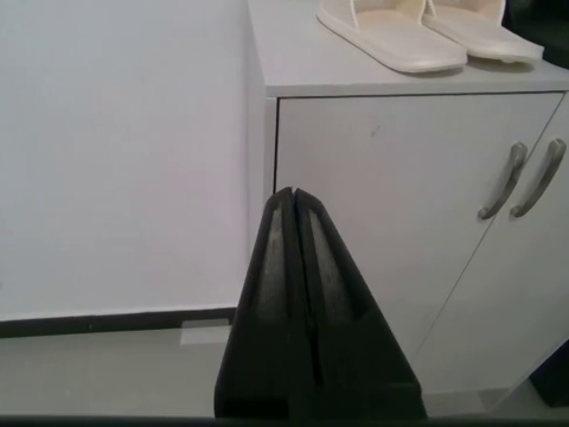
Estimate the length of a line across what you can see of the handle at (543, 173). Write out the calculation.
Real size ~ 9.7 cm
Edge pixels: (518, 217), (563, 141)
Apparent size = sqrt((563 - 518)**2 + (217 - 141)**2) = 88 px
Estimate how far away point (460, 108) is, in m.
0.345
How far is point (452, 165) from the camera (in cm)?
38.9
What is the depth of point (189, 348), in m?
1.001
